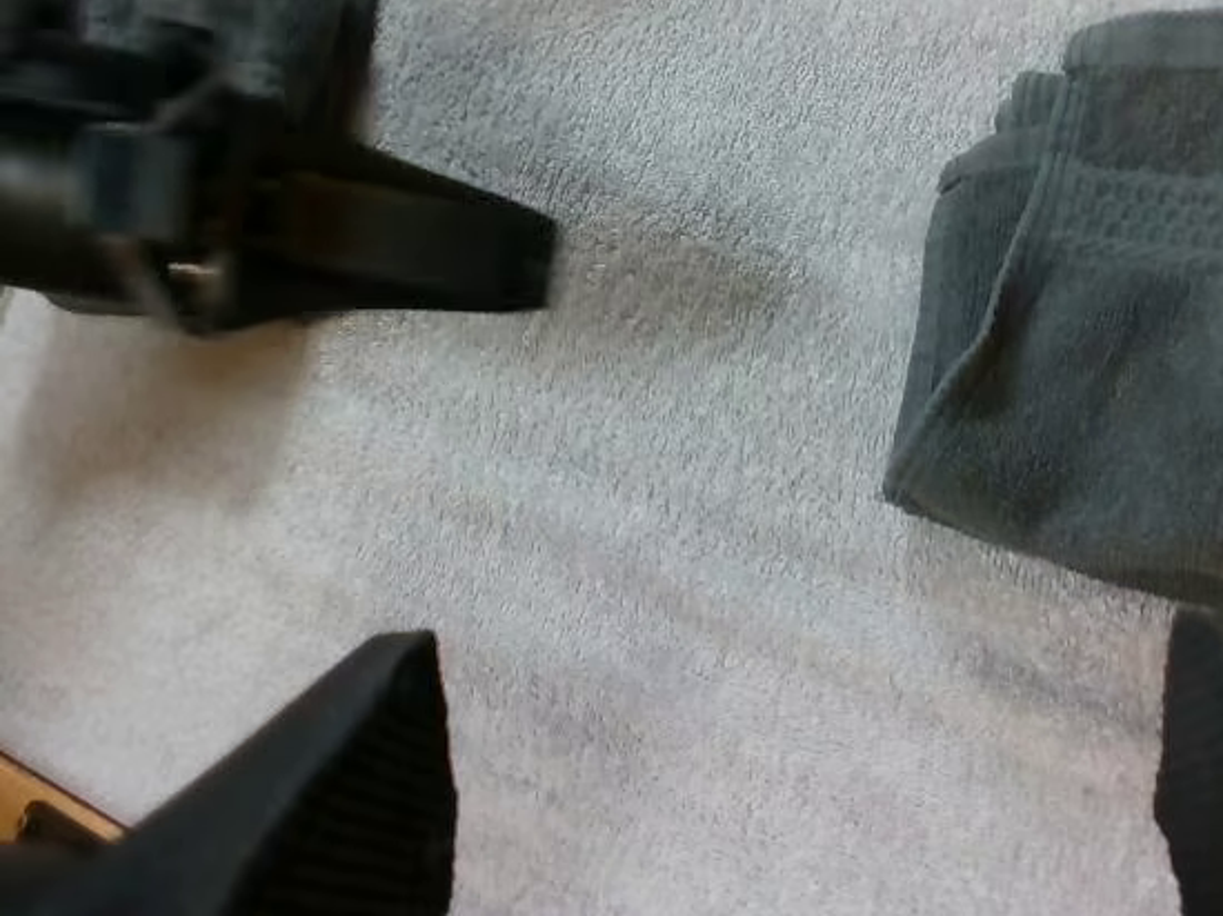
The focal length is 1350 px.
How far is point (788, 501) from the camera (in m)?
0.431
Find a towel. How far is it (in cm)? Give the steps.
Position in the image: (1201, 361)
Edge pixels: (1152, 14), (1152, 592)
Apparent size = 592 - 14 = 578 px
True size ~ 16.7 cm
Distance = focal length * true size / apparent size = 1350 * 16.7 / 578 = 39.0 cm
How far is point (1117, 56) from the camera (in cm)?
39.4
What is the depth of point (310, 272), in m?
0.318
